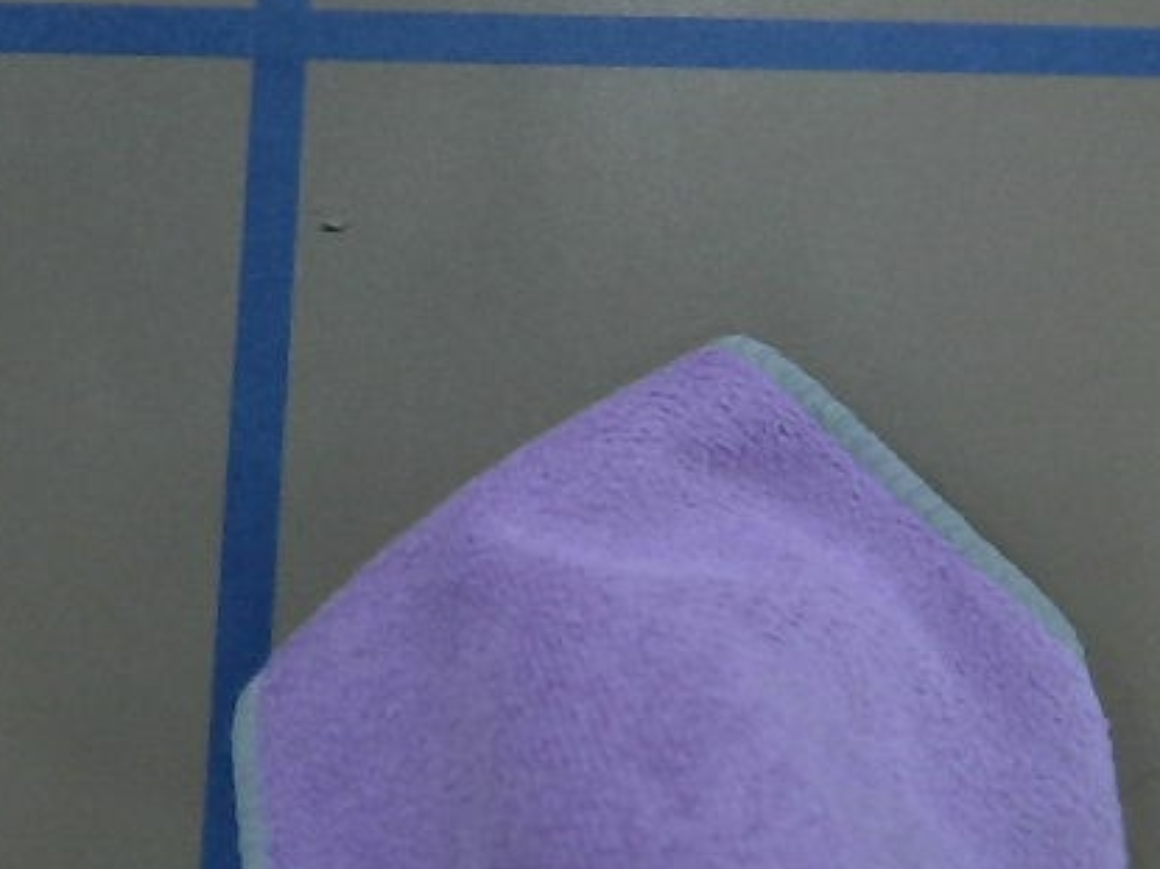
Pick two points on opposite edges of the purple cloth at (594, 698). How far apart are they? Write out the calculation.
Real size ≈ 14.3 cm
Endpoints: (244, 698), (1094, 698)
Size in pixels = 1094 − 244 = 850 px
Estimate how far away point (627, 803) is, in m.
0.165
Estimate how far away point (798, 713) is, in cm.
18.2
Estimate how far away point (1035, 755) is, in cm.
21.1
